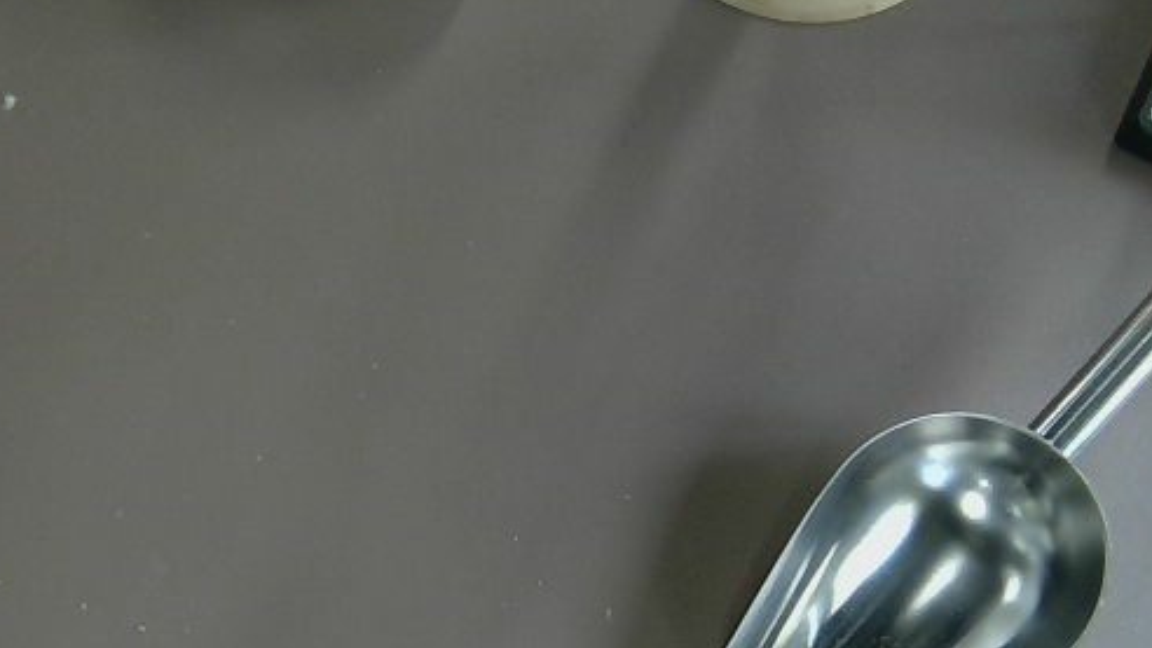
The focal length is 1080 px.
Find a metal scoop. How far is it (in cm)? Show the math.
Location: (933, 583)
Opposite edges: (914, 420), (1097, 604)
Span in the image = sqrt((1097 - 914)^2 + (604 - 420)^2) = 260 px
Physical span ≈ 8.5 cm
Depth = focal length * physical span / span in the image = 1080 * 8.5 / 260 = 35.3 cm
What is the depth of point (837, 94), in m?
0.424
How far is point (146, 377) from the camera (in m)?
0.400
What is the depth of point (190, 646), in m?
0.388
